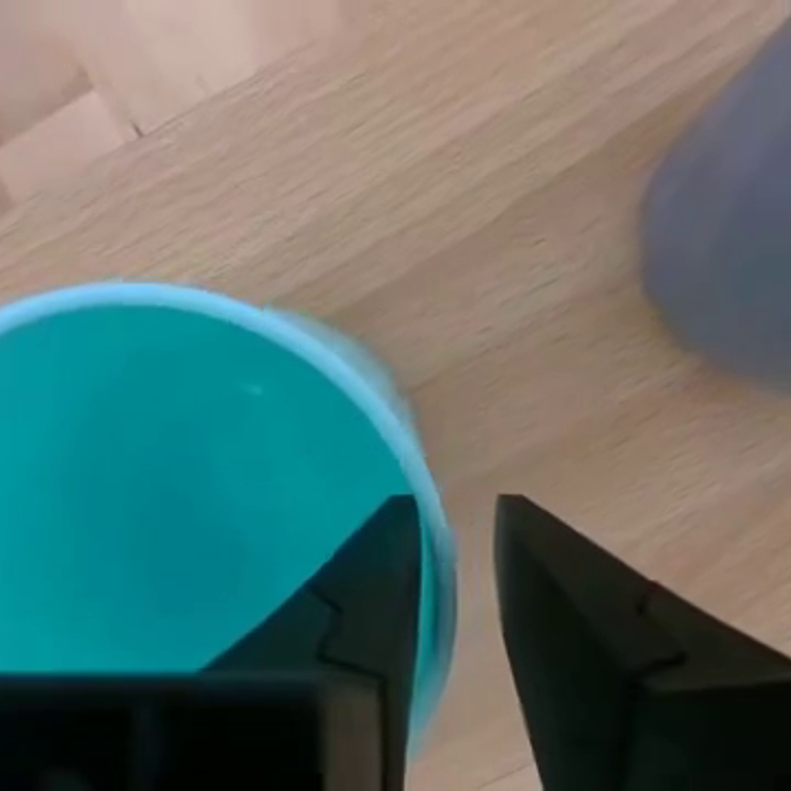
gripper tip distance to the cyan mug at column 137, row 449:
9.0 centimeters
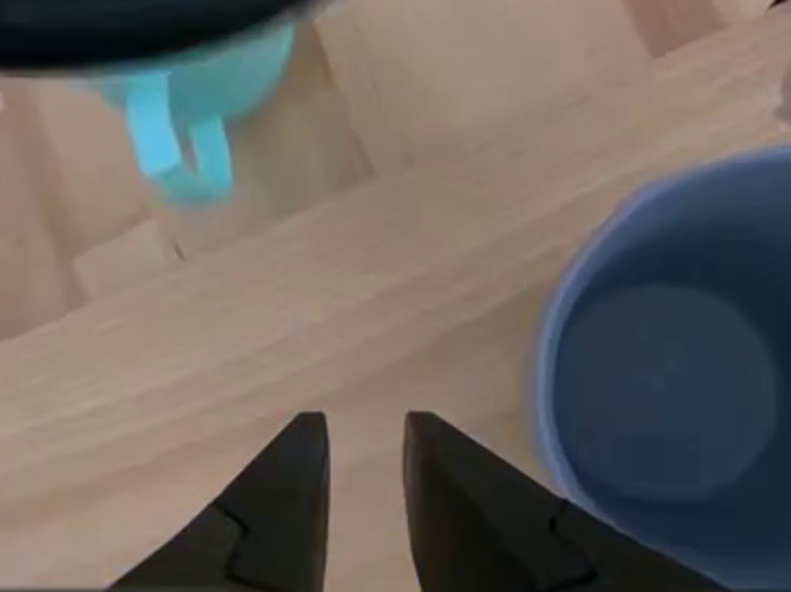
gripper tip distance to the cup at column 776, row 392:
14.9 centimeters
